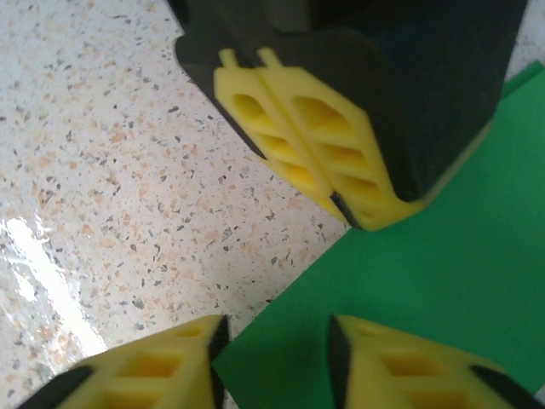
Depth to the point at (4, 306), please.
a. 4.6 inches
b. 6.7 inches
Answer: a
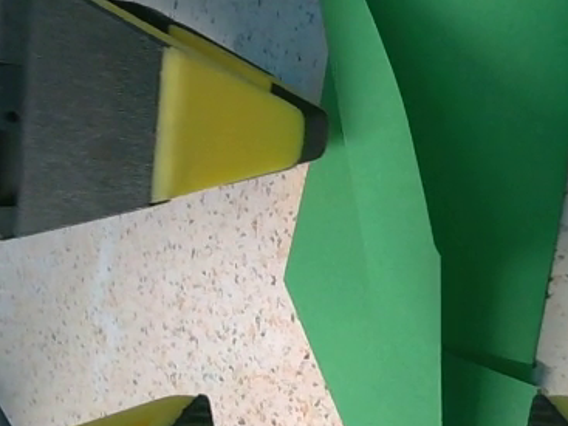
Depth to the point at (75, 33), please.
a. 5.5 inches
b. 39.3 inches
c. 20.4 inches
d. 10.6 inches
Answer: a
